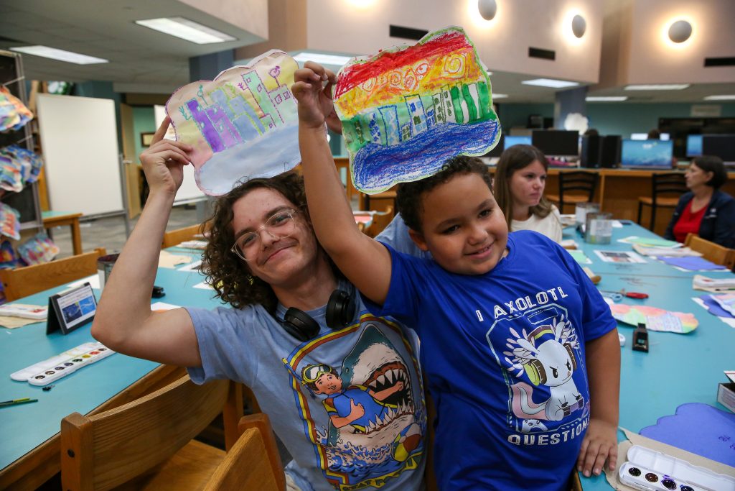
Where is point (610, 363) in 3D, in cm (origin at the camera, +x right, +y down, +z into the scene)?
(57, 28, 108)

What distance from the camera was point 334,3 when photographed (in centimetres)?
612

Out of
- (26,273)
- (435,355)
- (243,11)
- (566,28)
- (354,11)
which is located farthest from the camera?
(566,28)

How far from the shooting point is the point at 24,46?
19.7 ft

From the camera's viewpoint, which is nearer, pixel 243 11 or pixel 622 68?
pixel 243 11

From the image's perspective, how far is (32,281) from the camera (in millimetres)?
2266

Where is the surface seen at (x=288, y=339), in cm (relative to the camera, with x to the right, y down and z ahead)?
(-18, 22, 107)

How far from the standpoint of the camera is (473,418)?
3.18ft

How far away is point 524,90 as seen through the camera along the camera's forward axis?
35.3 ft

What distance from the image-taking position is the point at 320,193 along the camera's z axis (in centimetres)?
87

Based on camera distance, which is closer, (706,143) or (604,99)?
(706,143)

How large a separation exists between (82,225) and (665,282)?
9899mm

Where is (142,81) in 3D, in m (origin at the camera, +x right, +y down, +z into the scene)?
(-4.88, -3.55, 9.87)

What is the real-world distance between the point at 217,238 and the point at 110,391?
1.88 feet

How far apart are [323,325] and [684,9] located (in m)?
10.6

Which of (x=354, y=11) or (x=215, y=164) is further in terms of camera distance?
(x=354, y=11)

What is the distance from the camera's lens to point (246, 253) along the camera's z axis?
1.07 m

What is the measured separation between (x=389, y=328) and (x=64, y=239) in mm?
8794

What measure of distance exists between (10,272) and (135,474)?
5.44ft

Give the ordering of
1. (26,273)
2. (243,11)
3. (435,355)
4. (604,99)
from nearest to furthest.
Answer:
(435,355) < (26,273) < (243,11) < (604,99)

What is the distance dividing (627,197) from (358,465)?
7417mm

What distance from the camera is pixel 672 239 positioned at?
4180 mm

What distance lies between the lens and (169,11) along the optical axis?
4.42 meters
